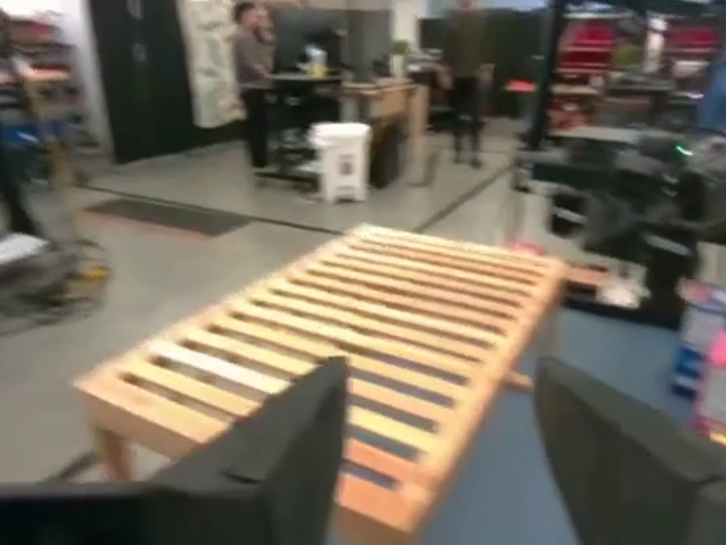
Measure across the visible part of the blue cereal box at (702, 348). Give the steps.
Actual span ≈ 12.6 cm
Edge pixels: (696, 391), (711, 285)
Apparent span = √((711 - 696)² + (391 - 285)²) = 107 px
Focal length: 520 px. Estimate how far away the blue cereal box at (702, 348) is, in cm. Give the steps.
Depth = focal length · actual span / apparent span = 520 · 12.6 / 107 = 61.2 cm
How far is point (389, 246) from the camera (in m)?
0.608
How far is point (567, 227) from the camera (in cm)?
67.7
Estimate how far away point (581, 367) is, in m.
0.680
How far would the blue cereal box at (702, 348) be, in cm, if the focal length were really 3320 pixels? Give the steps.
Depth = focal length · actual span / apparent span = 3320 · 12.6 / 107 = 391.0 cm
